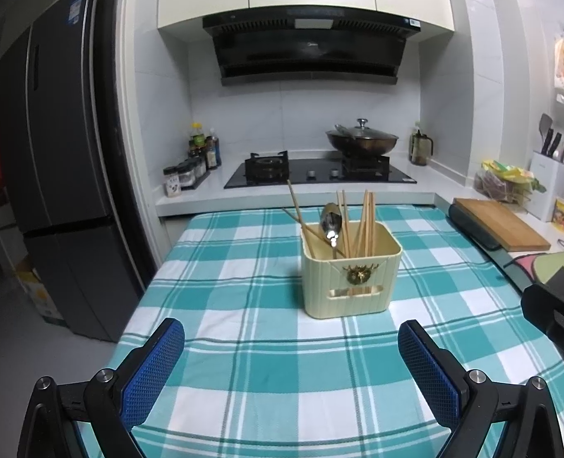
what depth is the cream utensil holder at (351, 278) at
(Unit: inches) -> 14.8 in
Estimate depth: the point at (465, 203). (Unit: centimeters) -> 65.9 cm
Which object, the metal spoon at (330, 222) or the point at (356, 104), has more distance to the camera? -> the point at (356, 104)
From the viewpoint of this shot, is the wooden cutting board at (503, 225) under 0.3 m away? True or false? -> false
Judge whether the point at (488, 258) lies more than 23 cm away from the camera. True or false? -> true
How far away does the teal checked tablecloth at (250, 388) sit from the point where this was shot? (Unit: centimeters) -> 30.4 cm
